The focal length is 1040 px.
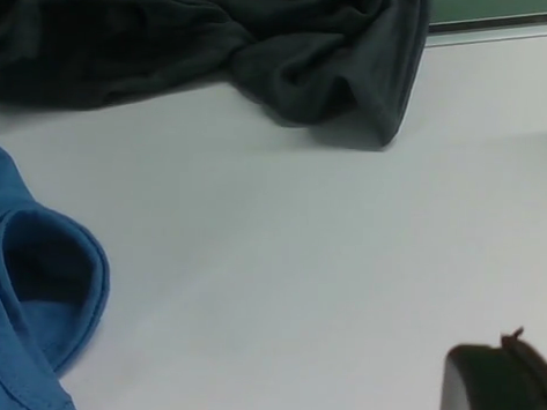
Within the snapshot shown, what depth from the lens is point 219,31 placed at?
52.3cm

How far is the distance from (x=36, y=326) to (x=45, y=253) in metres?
0.028

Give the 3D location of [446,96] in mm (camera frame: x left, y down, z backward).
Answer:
(-82, -52, -505)

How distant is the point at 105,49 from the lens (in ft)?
1.683

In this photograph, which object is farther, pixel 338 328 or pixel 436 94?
pixel 436 94

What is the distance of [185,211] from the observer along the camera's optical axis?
0.436 m

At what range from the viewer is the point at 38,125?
1.657 ft

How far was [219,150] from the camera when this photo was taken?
1.556 ft

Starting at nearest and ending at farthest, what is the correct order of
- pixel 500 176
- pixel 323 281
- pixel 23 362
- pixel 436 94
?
1. pixel 23 362
2. pixel 323 281
3. pixel 500 176
4. pixel 436 94

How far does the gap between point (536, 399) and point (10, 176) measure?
35.3 centimetres

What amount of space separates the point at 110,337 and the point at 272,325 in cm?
5.8

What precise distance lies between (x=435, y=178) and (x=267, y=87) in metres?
0.102

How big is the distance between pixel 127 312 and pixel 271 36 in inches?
7.97

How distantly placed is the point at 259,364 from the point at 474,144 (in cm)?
16.3

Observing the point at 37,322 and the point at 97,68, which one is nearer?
the point at 37,322

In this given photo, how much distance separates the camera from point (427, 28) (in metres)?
0.552

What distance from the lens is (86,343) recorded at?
0.365 metres

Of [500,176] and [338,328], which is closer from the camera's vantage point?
[338,328]

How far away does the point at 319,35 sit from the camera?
20.85 inches

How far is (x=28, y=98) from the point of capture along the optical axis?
517 mm

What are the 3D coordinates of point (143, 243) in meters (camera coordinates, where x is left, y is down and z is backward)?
(0.052, 0.015, -0.419)

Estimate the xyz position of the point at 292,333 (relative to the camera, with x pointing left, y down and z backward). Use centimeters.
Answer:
(-0.6, 4.5, -37.0)

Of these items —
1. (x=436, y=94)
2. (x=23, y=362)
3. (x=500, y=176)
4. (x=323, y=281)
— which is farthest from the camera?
(x=436, y=94)
